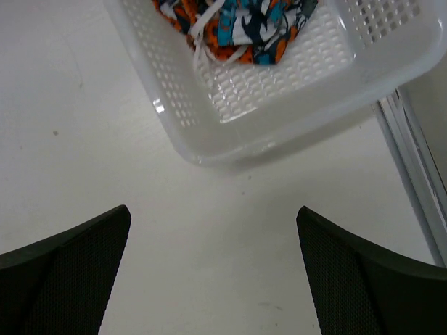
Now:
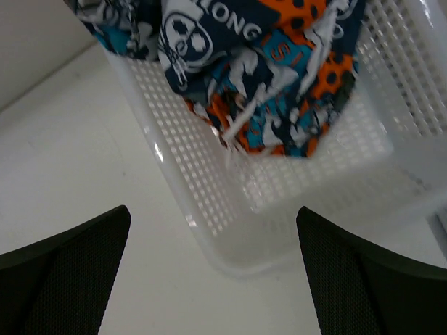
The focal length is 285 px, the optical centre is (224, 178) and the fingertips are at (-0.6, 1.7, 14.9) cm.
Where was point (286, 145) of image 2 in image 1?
[255, 51]
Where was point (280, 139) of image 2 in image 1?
[250, 38]
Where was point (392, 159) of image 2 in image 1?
[353, 66]
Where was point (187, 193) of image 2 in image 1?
[154, 78]
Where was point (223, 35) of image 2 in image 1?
out of view
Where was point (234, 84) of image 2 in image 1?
out of view
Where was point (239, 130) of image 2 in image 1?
[208, 23]
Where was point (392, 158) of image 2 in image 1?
[353, 65]
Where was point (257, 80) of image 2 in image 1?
out of view
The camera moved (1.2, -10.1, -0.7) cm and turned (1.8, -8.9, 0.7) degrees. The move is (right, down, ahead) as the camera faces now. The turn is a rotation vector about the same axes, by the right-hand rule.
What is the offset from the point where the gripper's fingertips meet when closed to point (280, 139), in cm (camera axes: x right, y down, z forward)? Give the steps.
Same point in image 1: (250, 38)
Lens distortion: small
Without the rotation = (250, 38) rotated by (-1.8, 8.9, -0.7) degrees = (293, 45)
Parallax in y = 45 - 139 = -94 px
Pixels from centre = 45 - 178 = -133 px
Depth = (focal length · move down - pixels from centre · move ahead) / parallax = (285 · (-10.1) - (-133) · (-0.7)) / (-94) = (-2878.5 - 93.1) / (-94) = -2971.6 / (-94) = 31.6 cm
Right of the camera = (x - centre x) · depth / focal length = (280 - 224) · 31.6 / 285 = 6.2 cm
Down from the camera = (y - centre y) · depth / focal length = (139 - 178) · 31.6 / 285 = -4.3 cm
From the fingertips = (right, down, depth) - fingertips = (6.2, -4.3, 31.6) - (-0.6, 1.7, 14.9) = (6.8, -6.0, 16.7) cm
Between the fingers? no
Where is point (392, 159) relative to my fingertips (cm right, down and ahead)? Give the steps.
Same point in image 1: (353, 66)
Lens distortion: small
Without the rotation = (353, 66) rotated by (-1.8, 8.9, -0.7) degrees = (407, 65)
Parallax in y = 65 - 159 = -94 px
Pixels from centre = 65 - 178 = -113 px
Depth = (focal length · move down - pixels from centre · move ahead) / parallax = (285 · (-10.1) - (-113) · (-0.7)) / (-94) = (-2878.5 - 79.1) / (-94) = -2957.6 / (-94) = 31.5 cm
Right of the camera ≈ 18.7 cm
Down from the camera ≈ -2.2 cm
From the fingertips = (right, down, depth) - fingertips = (18.7, -2.2, 31.5) - (-0.6, 1.7, 14.9) = (19.3, -3.9, 16.6) cm
Between the fingers? no
